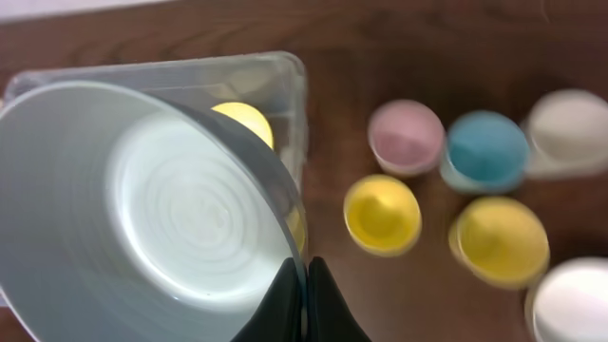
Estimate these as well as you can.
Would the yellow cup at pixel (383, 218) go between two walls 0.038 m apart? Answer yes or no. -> No
